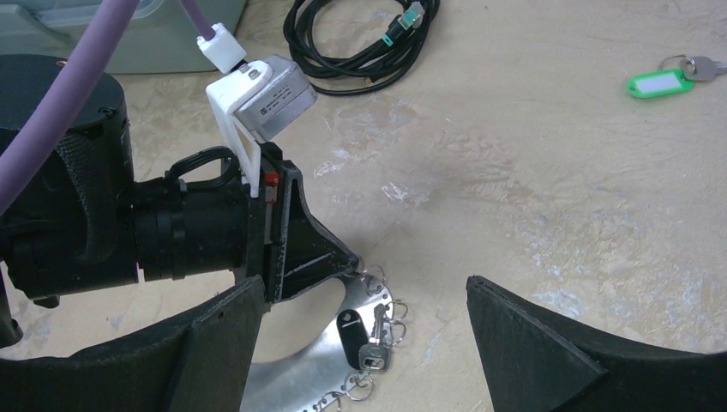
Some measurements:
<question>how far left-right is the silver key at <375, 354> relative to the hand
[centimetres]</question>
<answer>Roughly 0.6 cm to the right.</answer>
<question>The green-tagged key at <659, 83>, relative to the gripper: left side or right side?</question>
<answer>The green-tagged key at <659, 83>? right.</answer>
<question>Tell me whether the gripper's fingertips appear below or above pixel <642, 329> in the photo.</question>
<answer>The gripper's fingertips appear above pixel <642, 329> in the photo.</answer>
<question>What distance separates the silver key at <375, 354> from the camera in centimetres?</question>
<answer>Depth: 29.5 cm.</answer>
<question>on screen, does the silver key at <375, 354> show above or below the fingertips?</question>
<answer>In the shot, the silver key at <375, 354> is below the fingertips.</answer>
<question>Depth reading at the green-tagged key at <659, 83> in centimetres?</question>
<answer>Maybe 29.0 cm.</answer>
